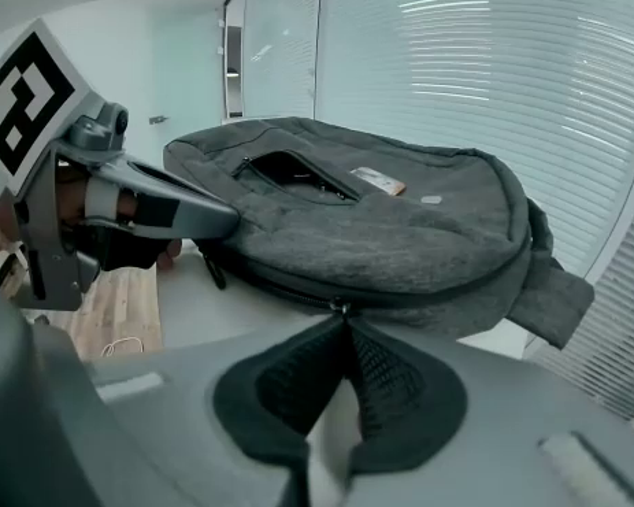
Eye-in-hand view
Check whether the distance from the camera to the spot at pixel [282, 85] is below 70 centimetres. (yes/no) No.
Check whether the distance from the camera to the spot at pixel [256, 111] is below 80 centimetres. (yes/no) No.
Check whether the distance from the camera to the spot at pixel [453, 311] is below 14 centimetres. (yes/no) Yes.
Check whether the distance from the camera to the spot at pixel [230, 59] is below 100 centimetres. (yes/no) No.
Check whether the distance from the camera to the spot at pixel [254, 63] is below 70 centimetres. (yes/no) No.
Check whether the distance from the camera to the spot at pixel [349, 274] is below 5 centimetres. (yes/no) No.
